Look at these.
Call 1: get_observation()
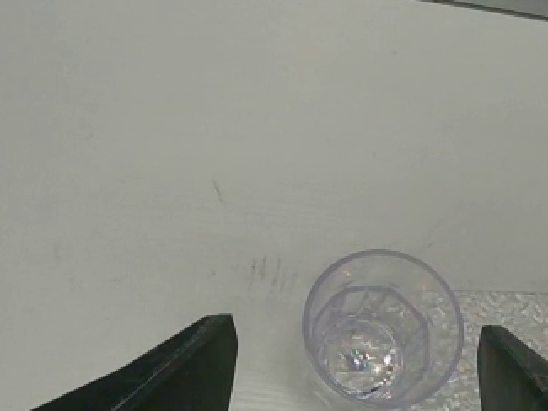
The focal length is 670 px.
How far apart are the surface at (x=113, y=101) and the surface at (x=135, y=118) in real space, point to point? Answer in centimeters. 2.0 centimeters
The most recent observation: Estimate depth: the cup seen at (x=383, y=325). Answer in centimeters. 41.0 centimeters
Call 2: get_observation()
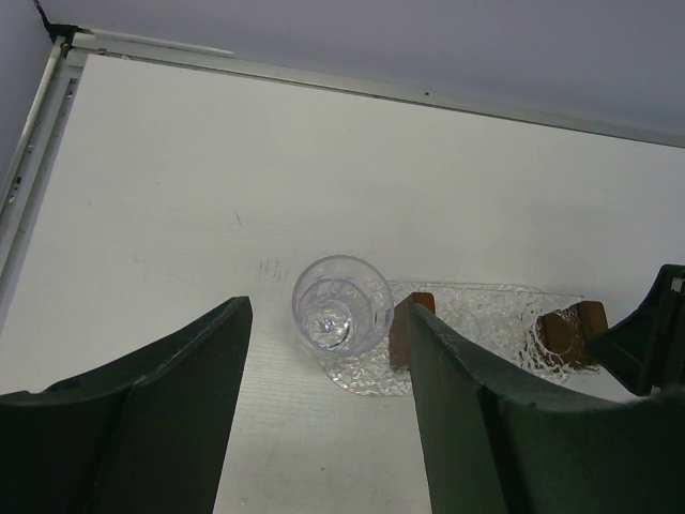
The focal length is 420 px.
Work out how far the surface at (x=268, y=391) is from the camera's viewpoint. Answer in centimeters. 39.2 centimeters
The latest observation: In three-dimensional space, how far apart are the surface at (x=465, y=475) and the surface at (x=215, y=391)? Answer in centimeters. 6.7 centimeters
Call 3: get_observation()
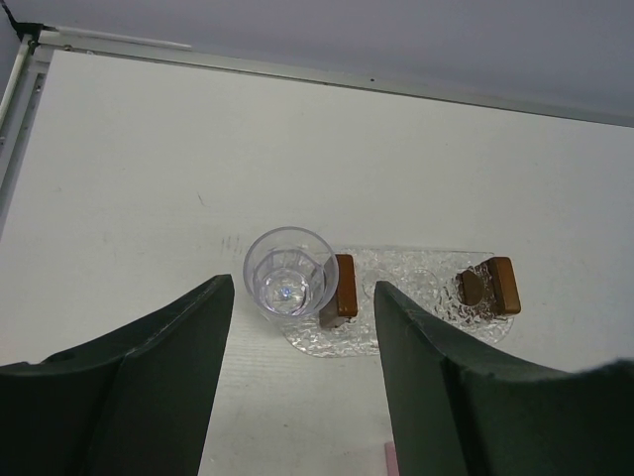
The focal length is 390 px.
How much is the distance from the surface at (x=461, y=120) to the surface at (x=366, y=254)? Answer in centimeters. 26.6 centimeters
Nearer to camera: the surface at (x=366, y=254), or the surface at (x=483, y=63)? The surface at (x=366, y=254)
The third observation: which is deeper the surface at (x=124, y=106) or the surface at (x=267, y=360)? The surface at (x=124, y=106)
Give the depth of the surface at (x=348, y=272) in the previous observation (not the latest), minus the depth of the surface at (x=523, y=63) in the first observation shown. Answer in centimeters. -15.2 centimeters
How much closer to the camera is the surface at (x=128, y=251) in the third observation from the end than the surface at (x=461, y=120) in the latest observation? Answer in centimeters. 12.5 centimeters
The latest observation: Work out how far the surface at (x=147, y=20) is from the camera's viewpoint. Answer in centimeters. 49.2 centimeters
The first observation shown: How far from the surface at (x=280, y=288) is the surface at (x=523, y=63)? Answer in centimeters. 27.1 centimeters
